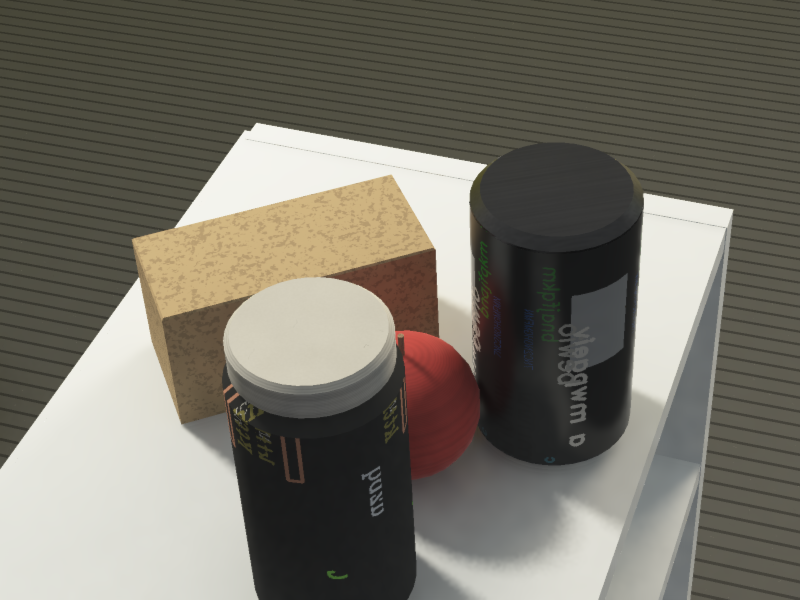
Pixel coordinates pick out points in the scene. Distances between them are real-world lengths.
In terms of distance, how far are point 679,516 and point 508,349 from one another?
272 millimetres

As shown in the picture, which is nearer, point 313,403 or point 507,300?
point 313,403

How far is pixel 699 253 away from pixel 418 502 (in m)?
0.20

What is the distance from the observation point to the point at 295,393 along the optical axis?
21.43 inches

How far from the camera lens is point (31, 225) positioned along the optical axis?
2628 mm

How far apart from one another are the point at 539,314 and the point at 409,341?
0.06 m

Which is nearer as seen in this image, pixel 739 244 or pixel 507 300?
pixel 507 300

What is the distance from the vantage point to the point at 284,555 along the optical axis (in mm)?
599

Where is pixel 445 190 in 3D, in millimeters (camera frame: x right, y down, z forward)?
(23, -54, 835)

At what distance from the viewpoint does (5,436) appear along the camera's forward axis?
2283 millimetres

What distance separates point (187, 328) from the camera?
68.7cm

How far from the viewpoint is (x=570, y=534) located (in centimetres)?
66.5

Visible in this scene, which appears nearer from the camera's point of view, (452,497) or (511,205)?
(511,205)

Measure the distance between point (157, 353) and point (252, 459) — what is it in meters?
0.18

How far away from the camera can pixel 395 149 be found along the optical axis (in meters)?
0.86

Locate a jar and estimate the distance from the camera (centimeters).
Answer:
(321, 442), 55.6 centimeters

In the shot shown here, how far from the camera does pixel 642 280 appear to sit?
2.550ft

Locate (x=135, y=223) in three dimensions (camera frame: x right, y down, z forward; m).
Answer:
(-0.413, -0.119, 2.620)

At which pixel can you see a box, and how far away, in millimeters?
(267, 254), 707 millimeters
